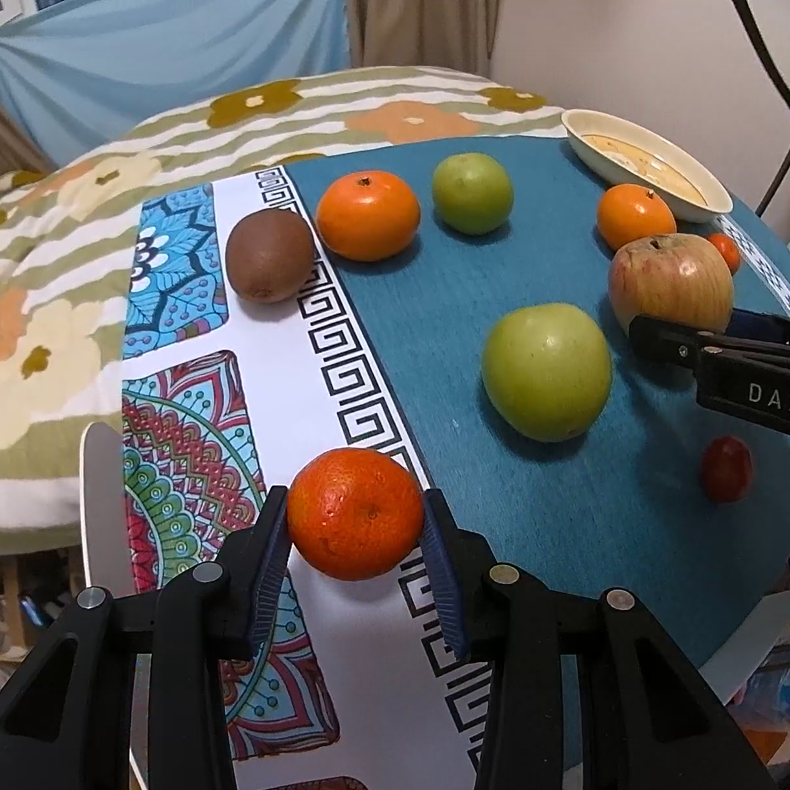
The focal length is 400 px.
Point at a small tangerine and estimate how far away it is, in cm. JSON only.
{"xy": [355, 512], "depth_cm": 9.5}
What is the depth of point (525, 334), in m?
0.134
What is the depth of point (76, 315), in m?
0.494
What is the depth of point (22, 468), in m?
0.361
